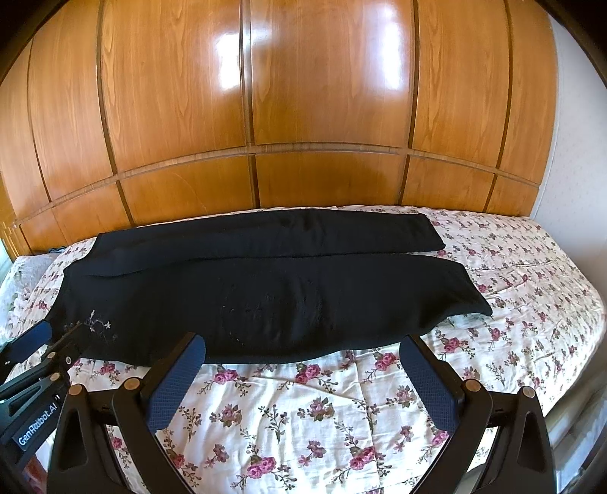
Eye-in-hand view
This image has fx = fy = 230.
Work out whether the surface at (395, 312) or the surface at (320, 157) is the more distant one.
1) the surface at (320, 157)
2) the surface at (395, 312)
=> 1)
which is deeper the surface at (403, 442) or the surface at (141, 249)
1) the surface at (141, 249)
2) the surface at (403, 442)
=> 1)
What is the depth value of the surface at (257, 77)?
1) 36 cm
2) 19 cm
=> 1)
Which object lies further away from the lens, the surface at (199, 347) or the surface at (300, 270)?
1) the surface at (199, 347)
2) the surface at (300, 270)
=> 2)
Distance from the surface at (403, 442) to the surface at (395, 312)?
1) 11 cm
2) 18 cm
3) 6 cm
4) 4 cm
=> 2)
